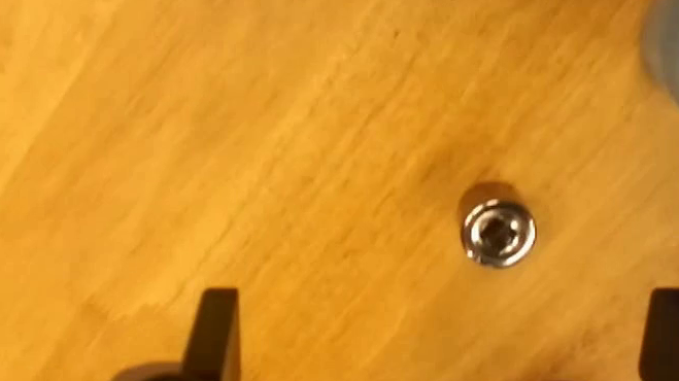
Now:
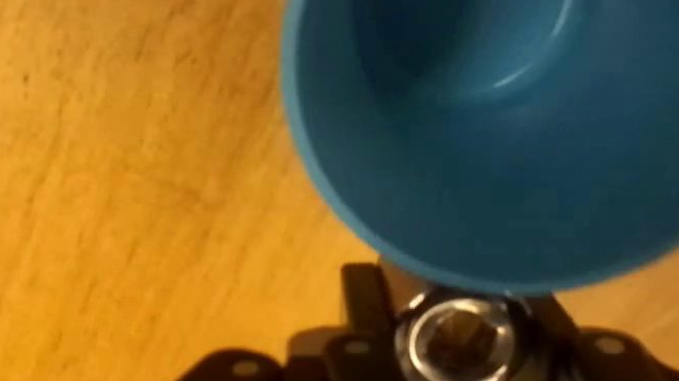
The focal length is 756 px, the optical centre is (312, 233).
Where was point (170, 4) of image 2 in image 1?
[515, 1]
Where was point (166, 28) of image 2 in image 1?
[507, 16]
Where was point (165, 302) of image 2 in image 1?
[438, 217]
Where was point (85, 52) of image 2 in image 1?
[444, 22]
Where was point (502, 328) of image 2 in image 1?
moved
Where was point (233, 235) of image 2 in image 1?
[506, 174]
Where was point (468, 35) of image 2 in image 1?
out of view
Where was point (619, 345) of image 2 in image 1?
on the gripper
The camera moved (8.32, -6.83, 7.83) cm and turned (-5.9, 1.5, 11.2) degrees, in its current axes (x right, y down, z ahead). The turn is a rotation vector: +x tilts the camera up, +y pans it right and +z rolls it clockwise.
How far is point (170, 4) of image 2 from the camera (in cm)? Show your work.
Match in image 1: (515, 1)
Lens distortion: small
With the camera's turn undone = (515, 1) rotated by (5.9, -1.5, -11.2) degrees = (444, -120)
Shift in x = 444 − 170 = 274 px
Pixels from centre = 444 − 312 = 132 px
Depth = (focal length × move right − pixels from centre × move ahead) / shift = (756 × 8.32 − 132 × 7.83) / 274 = (6289.92 − 1033.56) / 274 = 5256.36 / 274 = 19.2 cm
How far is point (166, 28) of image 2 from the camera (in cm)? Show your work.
Match in image 1: (507, 16)
Lens distortion: small
With the camera's turn undone = (507, 16) rotated by (5.9, -1.5, -11.2) degrees = (438, -103)
Shift in x = 438 − 166 = 272 px
Pixels from centre = 438 − 312 = 126 px
Depth = (focal length × move right − pixels from centre × move ahead) / shift = (756 × 8.32 − 126 × 7.83) / 272 = (6289.92 − 986.58) / 272 = 5303.34 / 272 = 19.5 cm
